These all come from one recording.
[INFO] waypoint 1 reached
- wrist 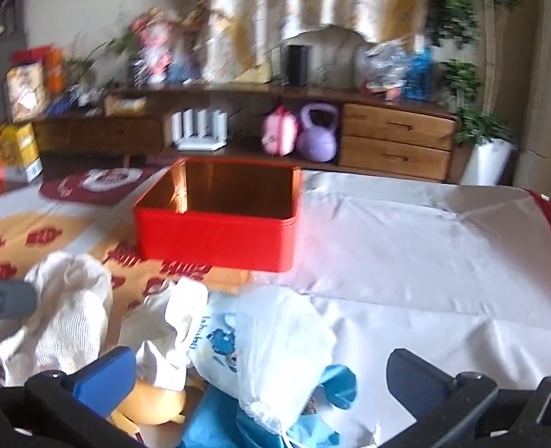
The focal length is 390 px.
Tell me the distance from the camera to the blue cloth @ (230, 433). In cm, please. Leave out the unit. 22.9
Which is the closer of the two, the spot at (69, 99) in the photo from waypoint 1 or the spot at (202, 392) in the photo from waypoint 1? spot at (202, 392) in the photo from waypoint 1
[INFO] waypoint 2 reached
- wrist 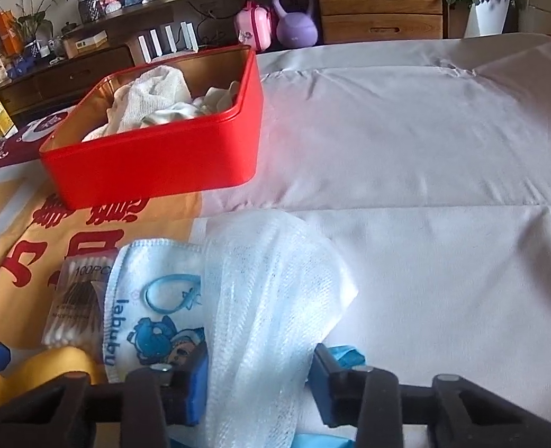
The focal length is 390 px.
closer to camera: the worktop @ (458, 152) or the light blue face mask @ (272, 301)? light blue face mask
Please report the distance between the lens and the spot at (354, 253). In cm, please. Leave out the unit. 23.0
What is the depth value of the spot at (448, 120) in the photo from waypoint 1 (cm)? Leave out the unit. 156.9
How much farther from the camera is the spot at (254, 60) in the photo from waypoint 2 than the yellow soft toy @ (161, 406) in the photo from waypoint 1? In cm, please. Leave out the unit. 14.7
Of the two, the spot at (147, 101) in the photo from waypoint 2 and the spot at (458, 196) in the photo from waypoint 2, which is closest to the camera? spot at (458, 196) in the photo from waypoint 2
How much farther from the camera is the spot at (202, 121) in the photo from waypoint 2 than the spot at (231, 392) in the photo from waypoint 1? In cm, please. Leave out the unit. 3.9
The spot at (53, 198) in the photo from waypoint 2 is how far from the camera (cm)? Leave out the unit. 34.7
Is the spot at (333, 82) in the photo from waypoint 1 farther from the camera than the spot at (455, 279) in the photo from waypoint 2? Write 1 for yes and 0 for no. 1
